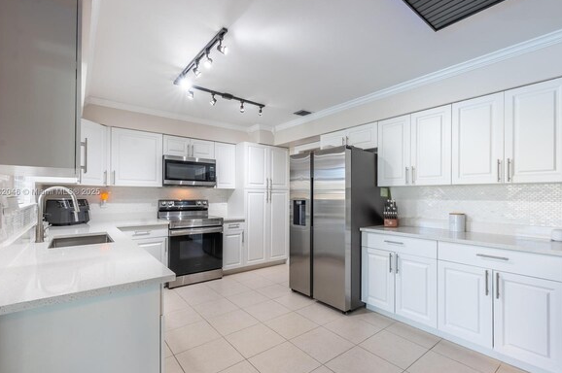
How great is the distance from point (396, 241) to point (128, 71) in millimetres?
3200

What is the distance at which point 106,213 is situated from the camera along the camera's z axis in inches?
146

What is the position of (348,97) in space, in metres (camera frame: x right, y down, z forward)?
(0.86, -1.12, 3.35)

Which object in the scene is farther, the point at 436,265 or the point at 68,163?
the point at 436,265

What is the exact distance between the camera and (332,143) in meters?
3.77

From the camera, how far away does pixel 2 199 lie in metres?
1.60

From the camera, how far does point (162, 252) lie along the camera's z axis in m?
3.58

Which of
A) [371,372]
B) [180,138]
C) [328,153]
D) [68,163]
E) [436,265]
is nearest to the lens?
[68,163]

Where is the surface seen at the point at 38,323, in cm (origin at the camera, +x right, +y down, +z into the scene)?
(-90, 51, 99)

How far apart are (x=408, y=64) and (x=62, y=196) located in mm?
4264

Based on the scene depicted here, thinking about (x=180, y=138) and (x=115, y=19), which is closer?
(x=115, y=19)

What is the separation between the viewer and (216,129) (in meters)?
4.55

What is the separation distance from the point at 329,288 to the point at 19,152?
279cm

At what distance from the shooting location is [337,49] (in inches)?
89.8

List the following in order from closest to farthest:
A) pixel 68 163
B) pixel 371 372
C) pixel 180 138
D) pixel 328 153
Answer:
pixel 68 163 < pixel 371 372 < pixel 328 153 < pixel 180 138

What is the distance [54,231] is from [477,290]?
390 cm

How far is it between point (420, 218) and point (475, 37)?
185cm

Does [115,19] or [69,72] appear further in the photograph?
[115,19]

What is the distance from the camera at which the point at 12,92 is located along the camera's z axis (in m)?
1.07

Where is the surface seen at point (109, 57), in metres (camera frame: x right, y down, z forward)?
(-1.55, -1.16, 2.47)

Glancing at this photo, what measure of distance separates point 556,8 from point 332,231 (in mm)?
2445

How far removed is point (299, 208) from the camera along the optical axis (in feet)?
11.4

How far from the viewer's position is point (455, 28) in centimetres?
196
